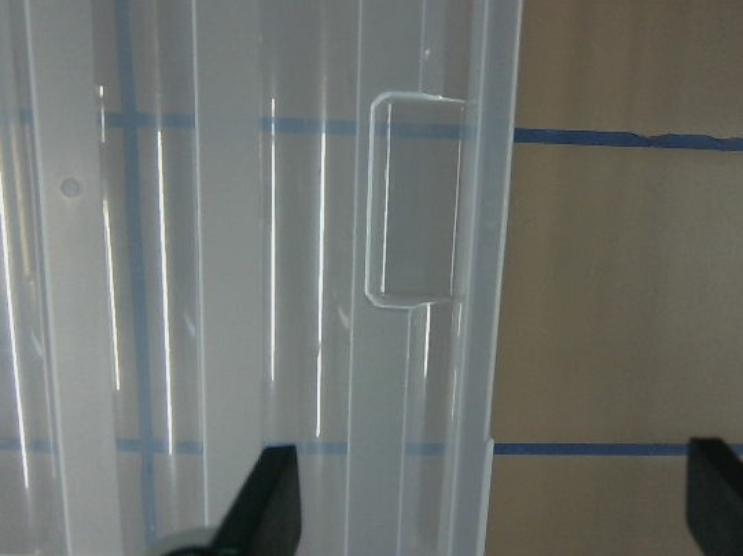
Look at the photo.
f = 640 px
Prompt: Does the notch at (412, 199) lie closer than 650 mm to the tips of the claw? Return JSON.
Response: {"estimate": true}

